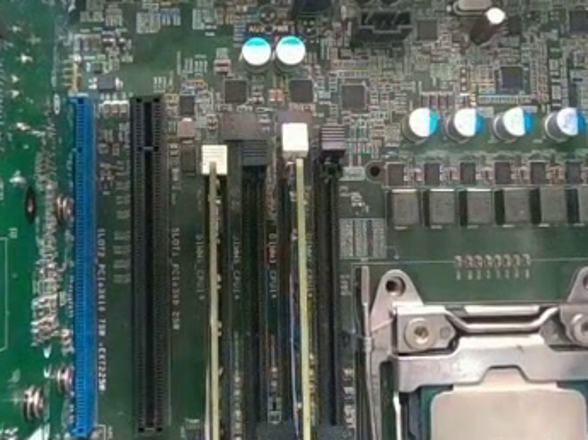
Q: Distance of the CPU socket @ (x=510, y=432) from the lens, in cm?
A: 18.8
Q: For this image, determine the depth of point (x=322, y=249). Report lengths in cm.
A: 18.9
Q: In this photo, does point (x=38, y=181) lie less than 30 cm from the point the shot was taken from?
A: Yes
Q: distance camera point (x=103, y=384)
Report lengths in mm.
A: 187
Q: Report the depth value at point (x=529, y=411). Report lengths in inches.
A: 7.4
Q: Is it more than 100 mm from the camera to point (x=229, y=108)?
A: Yes
